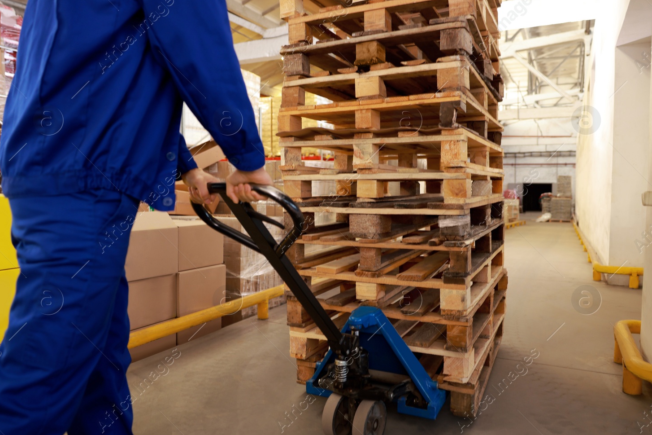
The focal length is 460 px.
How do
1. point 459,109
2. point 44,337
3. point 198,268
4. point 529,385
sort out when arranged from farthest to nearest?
point 198,268 > point 529,385 > point 459,109 > point 44,337

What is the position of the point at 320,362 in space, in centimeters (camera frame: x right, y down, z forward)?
(-3, 80, 253)

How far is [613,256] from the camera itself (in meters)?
6.24

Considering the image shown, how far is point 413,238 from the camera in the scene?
261cm

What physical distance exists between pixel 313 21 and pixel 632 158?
525 cm

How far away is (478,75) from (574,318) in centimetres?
301

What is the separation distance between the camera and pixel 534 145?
25.7m

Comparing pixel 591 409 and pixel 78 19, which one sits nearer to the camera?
pixel 78 19

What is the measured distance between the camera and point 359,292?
99.5 inches

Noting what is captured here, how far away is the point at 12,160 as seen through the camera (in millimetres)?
1214

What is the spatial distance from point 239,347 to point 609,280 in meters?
5.12

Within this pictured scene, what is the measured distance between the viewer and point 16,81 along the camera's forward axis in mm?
1315

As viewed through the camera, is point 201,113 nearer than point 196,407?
Yes

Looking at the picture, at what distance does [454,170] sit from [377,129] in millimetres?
482

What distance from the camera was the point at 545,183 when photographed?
27820mm

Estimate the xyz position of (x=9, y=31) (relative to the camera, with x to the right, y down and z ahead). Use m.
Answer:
(-4.17, -2.46, 5.89)

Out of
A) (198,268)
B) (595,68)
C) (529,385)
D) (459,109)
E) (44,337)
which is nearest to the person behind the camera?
(44,337)

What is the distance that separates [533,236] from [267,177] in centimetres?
1288

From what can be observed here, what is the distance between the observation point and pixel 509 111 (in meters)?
19.1

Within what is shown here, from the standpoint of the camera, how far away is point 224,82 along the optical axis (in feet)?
4.16

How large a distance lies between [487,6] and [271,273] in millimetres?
3161

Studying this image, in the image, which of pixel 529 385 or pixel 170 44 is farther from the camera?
pixel 529 385

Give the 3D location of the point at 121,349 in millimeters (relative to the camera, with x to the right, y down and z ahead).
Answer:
(-711, 458, 1578)
